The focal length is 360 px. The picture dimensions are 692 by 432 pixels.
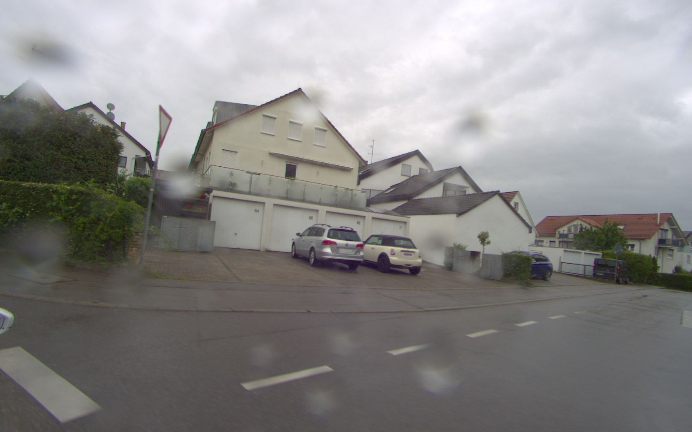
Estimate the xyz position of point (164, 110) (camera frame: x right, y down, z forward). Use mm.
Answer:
(-3647, -2205, 7073)

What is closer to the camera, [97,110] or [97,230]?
[97,230]

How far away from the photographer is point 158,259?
980cm

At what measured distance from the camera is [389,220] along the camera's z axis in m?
20.4

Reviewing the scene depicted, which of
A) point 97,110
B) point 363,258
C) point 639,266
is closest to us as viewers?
point 363,258

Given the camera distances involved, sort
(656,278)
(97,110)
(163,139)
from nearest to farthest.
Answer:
(163,139) → (97,110) → (656,278)

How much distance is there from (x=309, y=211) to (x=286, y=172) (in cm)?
606

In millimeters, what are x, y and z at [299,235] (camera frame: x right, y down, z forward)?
(-1964, 398, 14568)

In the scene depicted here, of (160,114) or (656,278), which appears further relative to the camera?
(656,278)

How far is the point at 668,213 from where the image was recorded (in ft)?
173

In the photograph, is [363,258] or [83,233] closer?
[83,233]

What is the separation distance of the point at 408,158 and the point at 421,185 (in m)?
6.56

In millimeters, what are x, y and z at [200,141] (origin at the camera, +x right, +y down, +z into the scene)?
(-9542, -5265, 23088)

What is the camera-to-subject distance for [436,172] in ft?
113

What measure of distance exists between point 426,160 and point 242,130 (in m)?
22.0

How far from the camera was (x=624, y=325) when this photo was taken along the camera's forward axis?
29.7ft

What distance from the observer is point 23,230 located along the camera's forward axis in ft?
21.4

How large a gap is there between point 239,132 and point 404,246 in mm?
13540

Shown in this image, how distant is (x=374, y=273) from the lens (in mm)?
13002

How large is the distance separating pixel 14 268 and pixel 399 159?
33337 mm

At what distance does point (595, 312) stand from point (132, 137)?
46472 millimetres

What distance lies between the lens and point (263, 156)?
886 inches

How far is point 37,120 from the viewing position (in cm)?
1003
